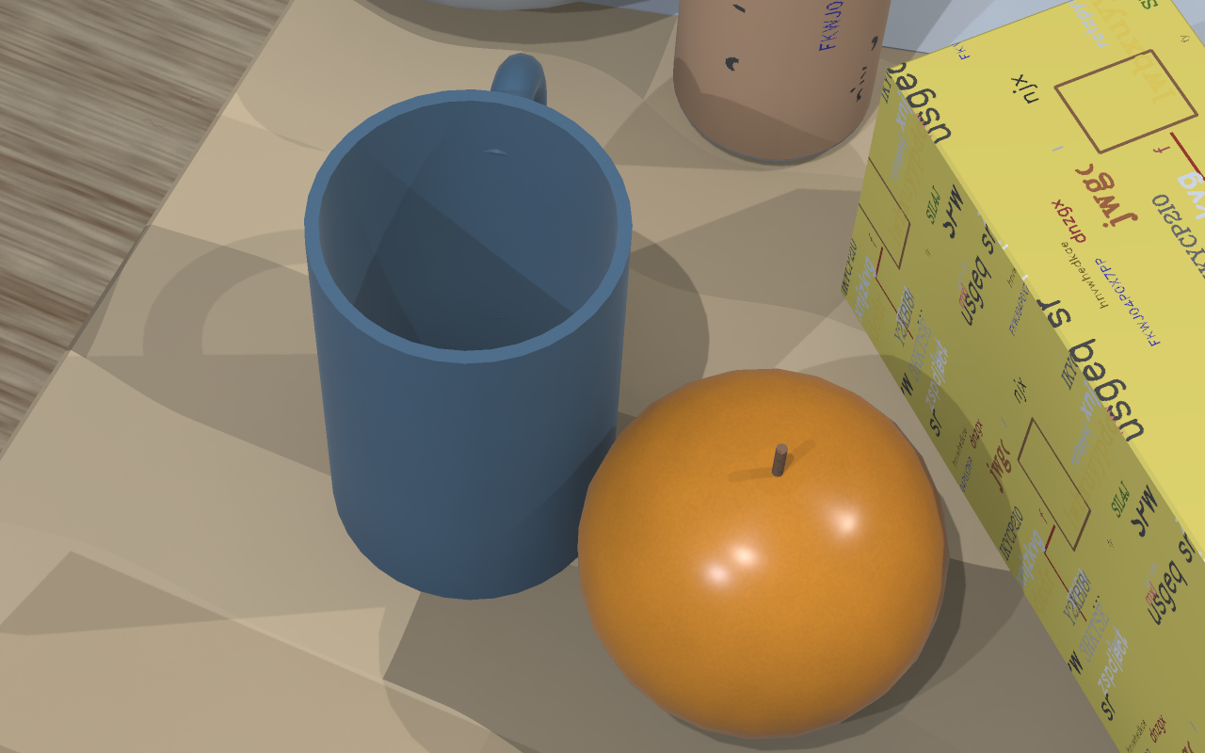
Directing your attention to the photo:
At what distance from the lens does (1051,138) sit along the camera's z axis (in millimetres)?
599

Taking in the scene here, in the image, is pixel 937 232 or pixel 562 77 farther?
pixel 562 77

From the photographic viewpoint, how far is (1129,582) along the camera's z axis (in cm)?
58.7

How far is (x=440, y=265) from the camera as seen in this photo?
634 millimetres

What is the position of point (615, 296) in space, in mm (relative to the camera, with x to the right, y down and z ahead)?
(3, -17, 561)

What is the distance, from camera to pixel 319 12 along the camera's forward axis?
2.391 feet

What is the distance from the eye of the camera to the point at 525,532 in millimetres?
618

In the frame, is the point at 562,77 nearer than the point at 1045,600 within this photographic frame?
No

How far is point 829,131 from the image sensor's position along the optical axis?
0.698 m

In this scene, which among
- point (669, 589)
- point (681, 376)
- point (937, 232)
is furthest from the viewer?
point (681, 376)

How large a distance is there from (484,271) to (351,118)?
0.093 meters

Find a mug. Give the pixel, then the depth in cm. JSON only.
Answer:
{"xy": [468, 272], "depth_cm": 63.9}

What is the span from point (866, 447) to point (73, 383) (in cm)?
20.6

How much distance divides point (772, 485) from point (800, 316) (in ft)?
0.390

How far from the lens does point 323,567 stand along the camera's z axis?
0.645 meters

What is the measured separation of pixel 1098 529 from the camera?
592 millimetres

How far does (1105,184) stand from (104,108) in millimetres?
1208

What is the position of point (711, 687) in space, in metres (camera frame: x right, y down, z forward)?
(0.023, 0.067, 0.580)
